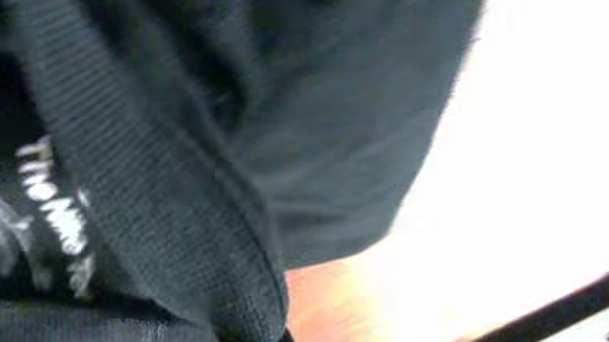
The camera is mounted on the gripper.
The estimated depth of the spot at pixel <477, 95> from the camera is 0.193 metres.
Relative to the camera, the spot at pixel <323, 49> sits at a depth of 0.133 metres.
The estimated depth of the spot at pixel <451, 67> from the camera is 0.158 metres.
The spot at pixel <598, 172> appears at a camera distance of 0.263 metres.
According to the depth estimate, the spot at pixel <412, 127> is 0.169 metres from the camera.
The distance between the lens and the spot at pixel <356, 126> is 0.155 metres.
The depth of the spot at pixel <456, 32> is 0.150 metres.
